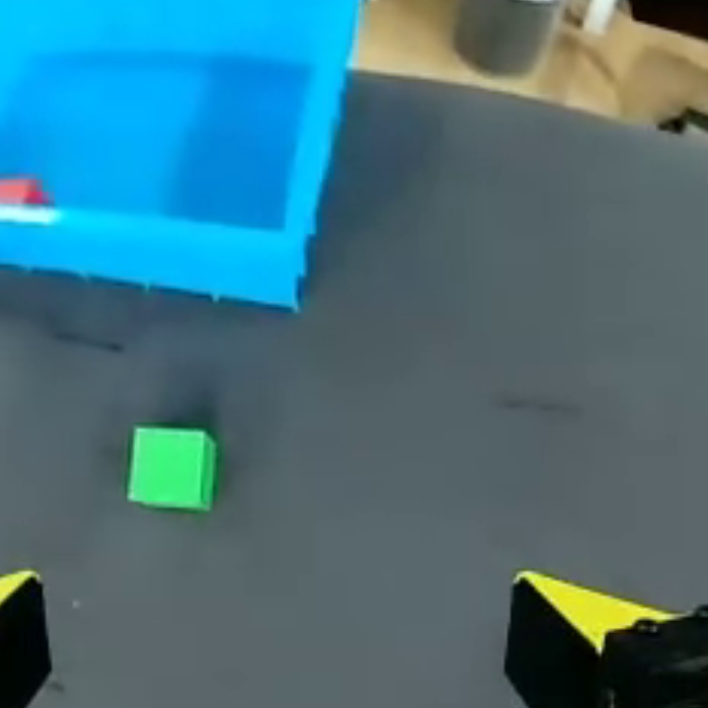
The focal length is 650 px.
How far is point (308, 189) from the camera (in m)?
0.232
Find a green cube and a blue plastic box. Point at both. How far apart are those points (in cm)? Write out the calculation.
Green cube: pixel (174, 463), depth ≈ 24.4 cm
Blue plastic box: pixel (162, 92), depth ≈ 33.6 cm
Gap across the image ≈ 19.4 cm
Depth gap = 33.6 - 24.4 = 9.2 cm
Distance = √(gap across the image² + depth gap²) = √(19.4² + 9.2²) = 21.5 cm
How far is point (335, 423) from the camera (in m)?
0.276
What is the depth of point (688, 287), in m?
0.290
